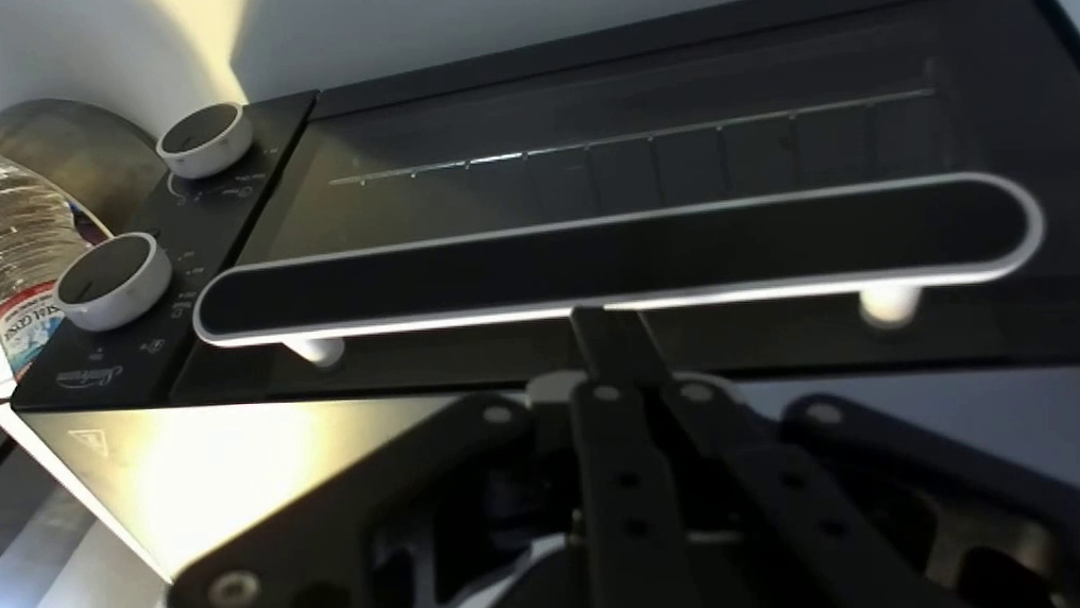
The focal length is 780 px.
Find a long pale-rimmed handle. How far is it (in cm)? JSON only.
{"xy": [624, 254], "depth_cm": 18.4}
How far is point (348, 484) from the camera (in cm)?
10.3
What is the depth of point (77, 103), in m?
0.451
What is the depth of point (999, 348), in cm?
17.7
